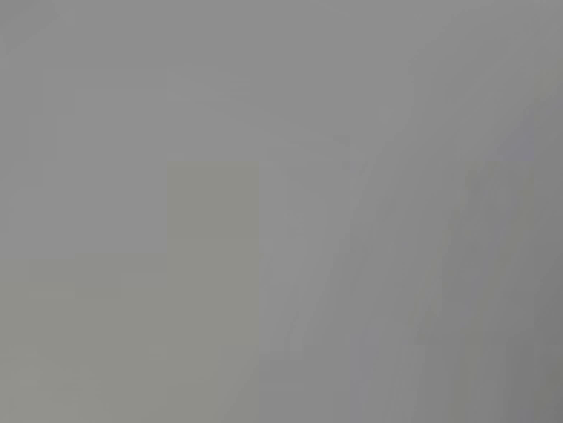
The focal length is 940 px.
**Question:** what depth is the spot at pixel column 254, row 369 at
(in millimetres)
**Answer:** 679

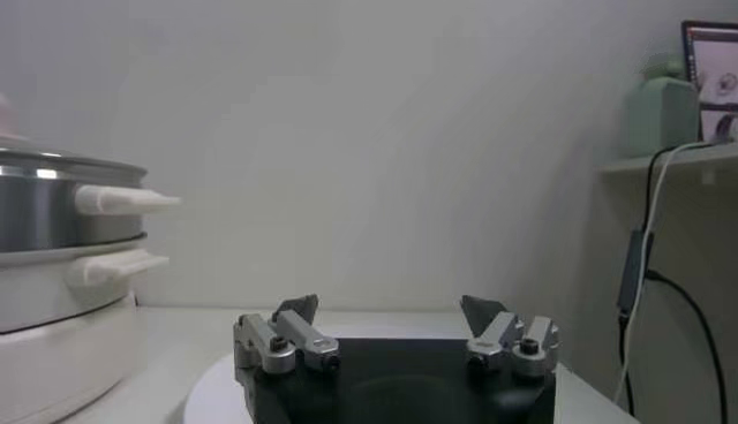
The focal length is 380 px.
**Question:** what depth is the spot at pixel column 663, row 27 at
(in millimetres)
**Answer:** 717

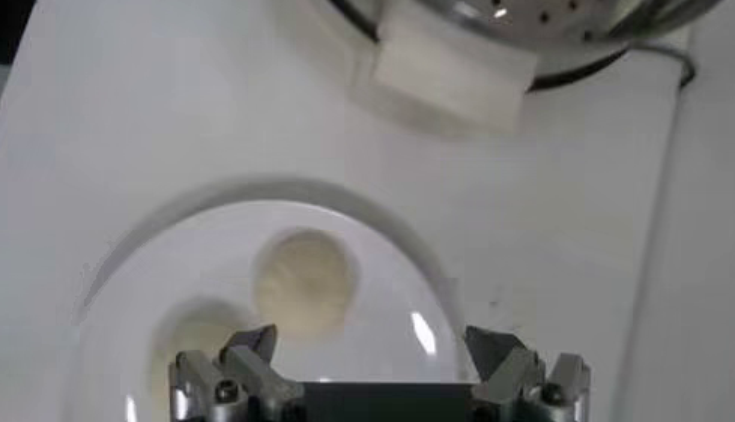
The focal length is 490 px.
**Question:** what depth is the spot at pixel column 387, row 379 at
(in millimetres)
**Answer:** 410

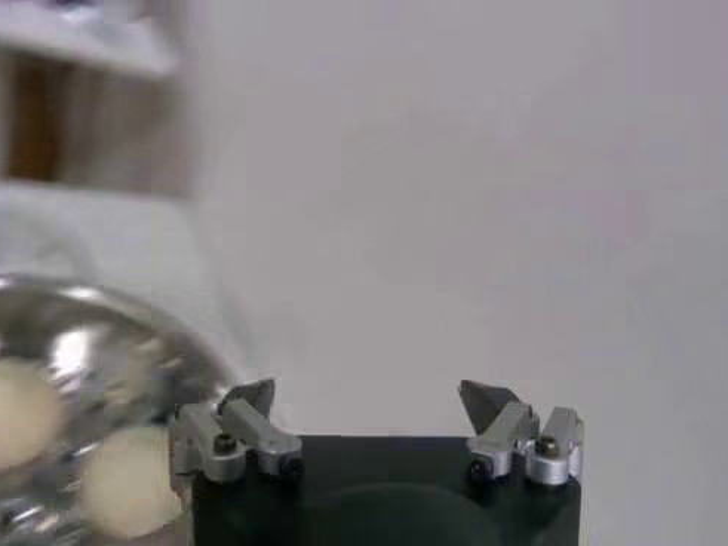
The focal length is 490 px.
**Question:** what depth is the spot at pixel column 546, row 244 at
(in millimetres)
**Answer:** 355

